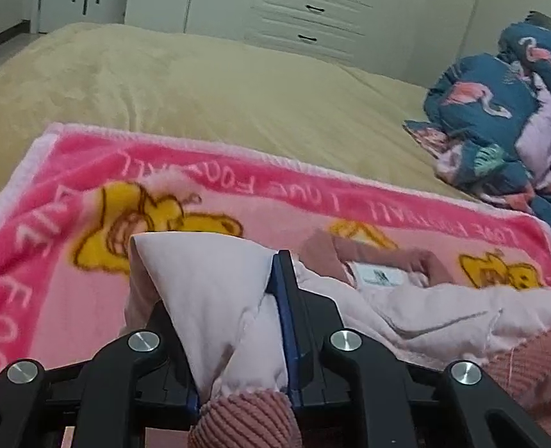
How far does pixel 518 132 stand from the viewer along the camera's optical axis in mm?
917

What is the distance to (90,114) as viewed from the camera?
2.386 feet

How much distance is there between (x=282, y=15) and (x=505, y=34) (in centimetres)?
148.4

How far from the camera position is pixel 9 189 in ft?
1.54

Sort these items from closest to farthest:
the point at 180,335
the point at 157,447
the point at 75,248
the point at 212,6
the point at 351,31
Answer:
the point at 180,335 < the point at 157,447 < the point at 75,248 < the point at 212,6 < the point at 351,31

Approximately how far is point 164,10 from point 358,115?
5.573 ft

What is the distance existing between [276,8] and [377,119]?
5.052 ft

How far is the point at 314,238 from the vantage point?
521 mm

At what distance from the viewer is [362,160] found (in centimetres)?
90.3

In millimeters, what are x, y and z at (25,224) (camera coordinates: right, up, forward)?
(-293, -9, 401)

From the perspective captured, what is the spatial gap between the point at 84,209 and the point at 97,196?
0.03m

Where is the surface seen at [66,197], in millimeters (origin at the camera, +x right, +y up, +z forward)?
(-272, 29, 465)

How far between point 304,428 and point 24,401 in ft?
0.17

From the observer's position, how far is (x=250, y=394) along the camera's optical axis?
7.2cm

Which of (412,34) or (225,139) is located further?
(412,34)

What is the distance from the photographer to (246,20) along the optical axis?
228.3 centimetres

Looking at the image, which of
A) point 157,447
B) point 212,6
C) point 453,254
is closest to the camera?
point 157,447

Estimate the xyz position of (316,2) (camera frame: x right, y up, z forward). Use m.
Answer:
(0.290, 1.421, 2.265)

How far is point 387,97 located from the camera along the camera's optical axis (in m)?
1.42

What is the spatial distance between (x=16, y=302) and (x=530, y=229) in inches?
39.08

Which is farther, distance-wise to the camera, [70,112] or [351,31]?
[351,31]

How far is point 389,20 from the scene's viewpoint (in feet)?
7.87
